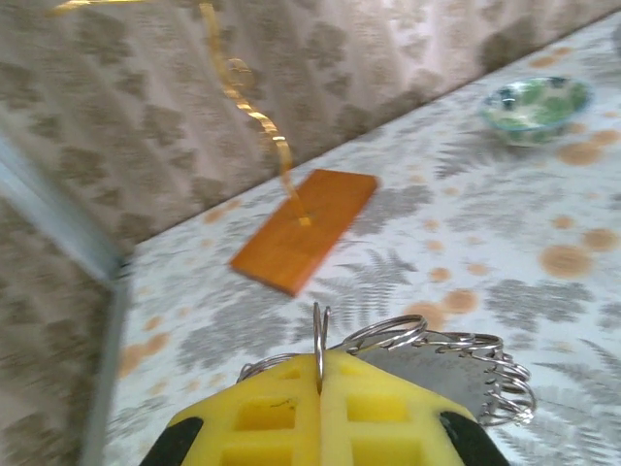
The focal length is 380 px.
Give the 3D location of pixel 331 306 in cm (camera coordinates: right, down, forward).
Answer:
(2.0, 8.1, 42.3)

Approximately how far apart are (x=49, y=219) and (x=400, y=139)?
1.875 ft

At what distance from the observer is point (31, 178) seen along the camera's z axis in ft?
1.837

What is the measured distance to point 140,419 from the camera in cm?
40.4

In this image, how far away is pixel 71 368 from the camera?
1.673 ft

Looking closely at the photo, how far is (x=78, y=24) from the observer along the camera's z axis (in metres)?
0.485

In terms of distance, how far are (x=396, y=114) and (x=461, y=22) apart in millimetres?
173

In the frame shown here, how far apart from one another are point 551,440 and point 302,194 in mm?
410

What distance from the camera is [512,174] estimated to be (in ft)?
1.536

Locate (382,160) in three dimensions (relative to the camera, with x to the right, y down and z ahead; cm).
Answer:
(10.8, -11.4, 59.0)

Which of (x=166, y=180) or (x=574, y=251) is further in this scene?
(x=166, y=180)

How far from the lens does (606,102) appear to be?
0.502 meters

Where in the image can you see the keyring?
(388, 335)

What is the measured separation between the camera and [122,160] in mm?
600

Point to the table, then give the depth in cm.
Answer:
(466,223), 43.8 cm

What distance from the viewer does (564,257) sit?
0.364 metres

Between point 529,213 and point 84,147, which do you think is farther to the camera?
point 84,147

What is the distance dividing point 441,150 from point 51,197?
1.978 feet

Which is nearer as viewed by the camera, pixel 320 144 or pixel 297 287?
pixel 297 287
